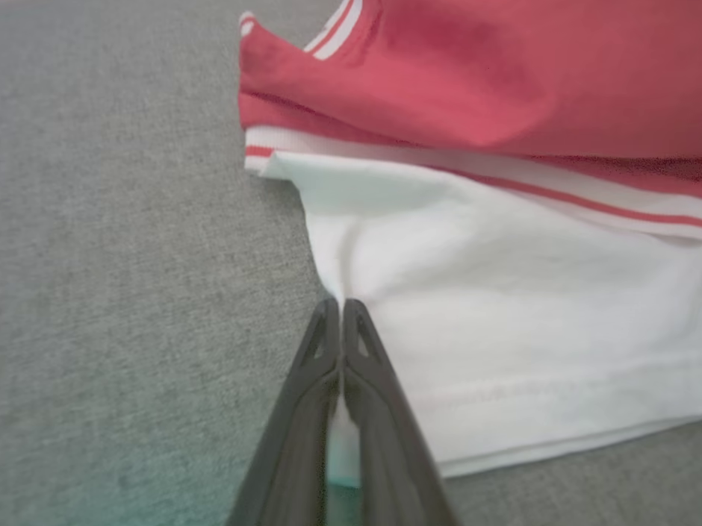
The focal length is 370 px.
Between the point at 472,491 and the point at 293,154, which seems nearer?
the point at 472,491

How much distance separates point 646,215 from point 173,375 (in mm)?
154

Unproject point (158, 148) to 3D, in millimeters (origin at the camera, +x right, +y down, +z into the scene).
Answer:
(-69, -41, 129)

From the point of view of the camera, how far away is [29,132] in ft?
0.42

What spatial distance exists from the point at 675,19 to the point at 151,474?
0.19 m

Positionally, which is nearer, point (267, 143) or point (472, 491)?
point (472, 491)

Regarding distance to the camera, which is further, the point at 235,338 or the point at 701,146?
the point at 701,146

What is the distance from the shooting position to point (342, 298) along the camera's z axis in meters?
0.10

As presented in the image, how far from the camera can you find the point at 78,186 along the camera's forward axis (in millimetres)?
117

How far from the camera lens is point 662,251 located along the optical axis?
0.12 meters

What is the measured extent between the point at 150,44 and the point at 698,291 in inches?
9.24

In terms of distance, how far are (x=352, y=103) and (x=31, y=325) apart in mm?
110

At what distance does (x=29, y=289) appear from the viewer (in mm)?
97

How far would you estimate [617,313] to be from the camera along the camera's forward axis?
10.6 cm

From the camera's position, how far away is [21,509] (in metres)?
0.07

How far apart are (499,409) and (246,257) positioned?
0.268ft

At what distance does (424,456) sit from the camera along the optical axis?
0.198ft

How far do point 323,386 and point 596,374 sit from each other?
0.08 m

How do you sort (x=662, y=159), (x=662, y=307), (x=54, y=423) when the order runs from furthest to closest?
(x=662, y=159) > (x=662, y=307) > (x=54, y=423)

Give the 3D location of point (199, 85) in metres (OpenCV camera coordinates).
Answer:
(-0.063, -0.074, 0.151)

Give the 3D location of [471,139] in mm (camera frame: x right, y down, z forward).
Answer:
(37, -38, 114)

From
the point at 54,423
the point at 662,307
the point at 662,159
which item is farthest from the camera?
the point at 662,159

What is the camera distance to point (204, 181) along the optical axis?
0.12m
